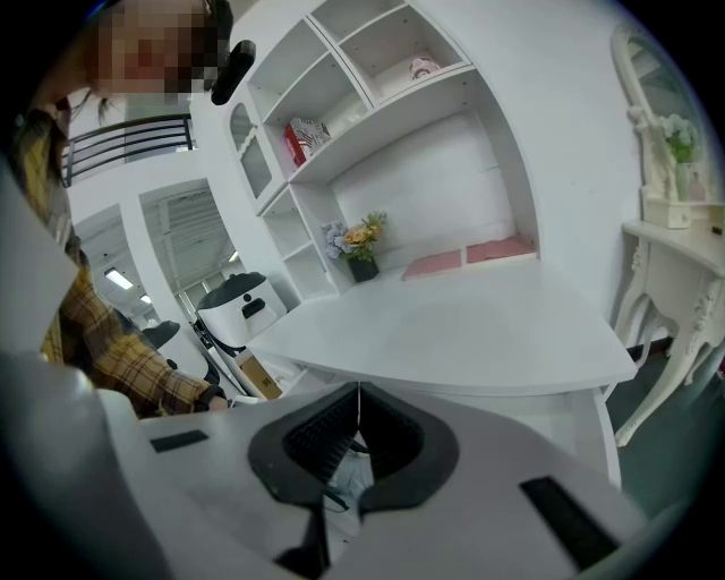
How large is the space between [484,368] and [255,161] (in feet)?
3.243

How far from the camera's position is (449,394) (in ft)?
0.609

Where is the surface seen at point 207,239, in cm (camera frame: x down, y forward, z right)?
(-110.2, 265.6, -311.2)

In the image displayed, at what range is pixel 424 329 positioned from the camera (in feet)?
0.988

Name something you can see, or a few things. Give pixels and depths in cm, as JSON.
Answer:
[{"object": "flower pot", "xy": [360, 240], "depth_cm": 58.2}]

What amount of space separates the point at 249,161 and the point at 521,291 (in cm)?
105.6

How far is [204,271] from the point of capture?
3.287 metres

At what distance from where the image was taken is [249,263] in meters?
1.463

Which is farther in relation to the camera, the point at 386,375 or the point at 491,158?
the point at 491,158

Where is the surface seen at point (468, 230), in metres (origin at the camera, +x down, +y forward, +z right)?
(-0.238, 0.558, 0.389)

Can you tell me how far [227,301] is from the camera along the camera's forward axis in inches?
33.52

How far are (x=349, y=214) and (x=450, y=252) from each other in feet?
1.569

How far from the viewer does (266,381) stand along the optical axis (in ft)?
2.523

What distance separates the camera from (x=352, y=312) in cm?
50.2

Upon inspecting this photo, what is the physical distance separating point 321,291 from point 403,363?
697 millimetres

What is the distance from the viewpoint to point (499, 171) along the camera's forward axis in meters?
0.413

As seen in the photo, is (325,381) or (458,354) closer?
(458,354)

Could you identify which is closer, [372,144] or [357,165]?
[372,144]
